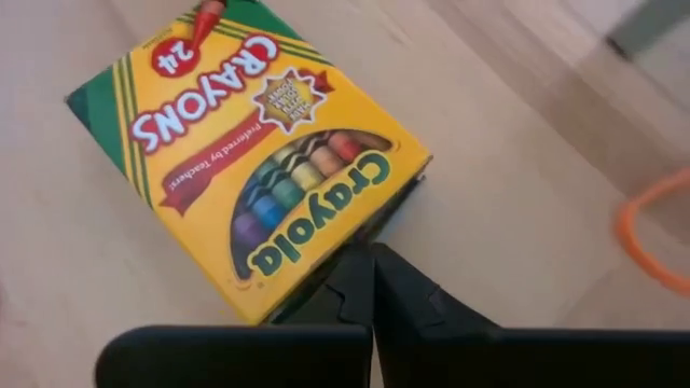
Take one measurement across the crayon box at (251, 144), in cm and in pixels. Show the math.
Real span ~ 7.0 cm
Endpoints: (161, 220), (340, 71)
Span in pixels = sqrt((340 - 161)**2 + (220 - 71)**2) = 233 px
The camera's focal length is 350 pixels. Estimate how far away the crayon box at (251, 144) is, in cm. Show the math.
Distance = focal length * real span / span in pixels = 350 * 7.0 / 233 = 10.5 cm
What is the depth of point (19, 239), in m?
0.13
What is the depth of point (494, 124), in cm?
14.4
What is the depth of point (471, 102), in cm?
14.7
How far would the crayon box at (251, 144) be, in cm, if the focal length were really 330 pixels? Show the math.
Distance = focal length * real span / span in pixels = 330 * 7.0 / 233 = 9.9 cm
